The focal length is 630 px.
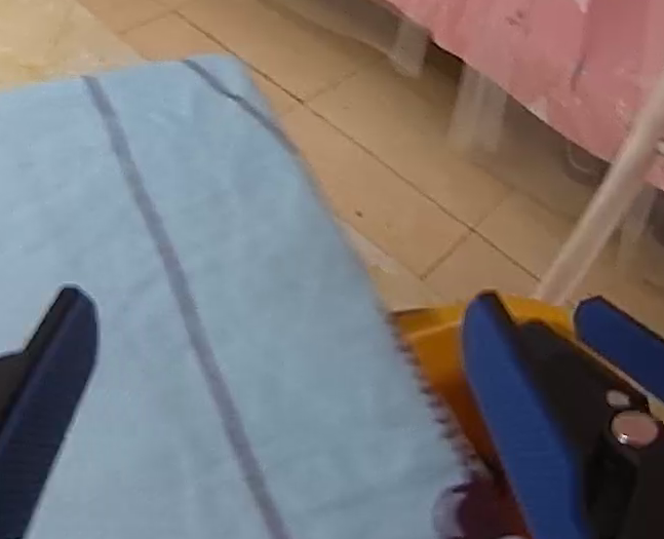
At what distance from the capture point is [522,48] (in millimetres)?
1191

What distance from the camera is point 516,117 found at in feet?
4.498

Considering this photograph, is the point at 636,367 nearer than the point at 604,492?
No

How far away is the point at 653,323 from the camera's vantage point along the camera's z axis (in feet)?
4.088

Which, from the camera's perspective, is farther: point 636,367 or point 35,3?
point 35,3

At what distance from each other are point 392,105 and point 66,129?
4.268ft

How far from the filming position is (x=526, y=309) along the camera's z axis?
40.7 cm

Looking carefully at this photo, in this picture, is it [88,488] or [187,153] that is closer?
[88,488]

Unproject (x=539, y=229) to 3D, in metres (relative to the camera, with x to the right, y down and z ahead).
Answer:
(0.460, -0.077, 1.354)

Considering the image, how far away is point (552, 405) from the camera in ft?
0.296

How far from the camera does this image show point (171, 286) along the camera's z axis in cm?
24.8

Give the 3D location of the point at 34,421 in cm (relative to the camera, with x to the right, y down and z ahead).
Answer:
(-4.4, 2.5, 8.6)

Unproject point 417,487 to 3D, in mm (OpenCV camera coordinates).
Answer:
(31, 79, 217)

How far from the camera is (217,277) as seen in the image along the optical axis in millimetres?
255

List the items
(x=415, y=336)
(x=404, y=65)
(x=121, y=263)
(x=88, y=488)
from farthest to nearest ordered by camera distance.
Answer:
(x=404, y=65) → (x=415, y=336) → (x=121, y=263) → (x=88, y=488)

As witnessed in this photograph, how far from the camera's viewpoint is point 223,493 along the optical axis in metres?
0.205

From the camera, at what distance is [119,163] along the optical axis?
27.9 centimetres

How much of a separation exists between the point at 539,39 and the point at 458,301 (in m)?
0.545

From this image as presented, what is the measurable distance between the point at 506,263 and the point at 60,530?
1193mm

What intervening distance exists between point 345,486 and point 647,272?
4.335 ft

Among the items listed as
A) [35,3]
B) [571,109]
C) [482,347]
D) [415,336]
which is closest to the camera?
[482,347]

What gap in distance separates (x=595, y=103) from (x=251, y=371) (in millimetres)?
1150

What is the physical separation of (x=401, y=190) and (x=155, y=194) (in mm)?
1113
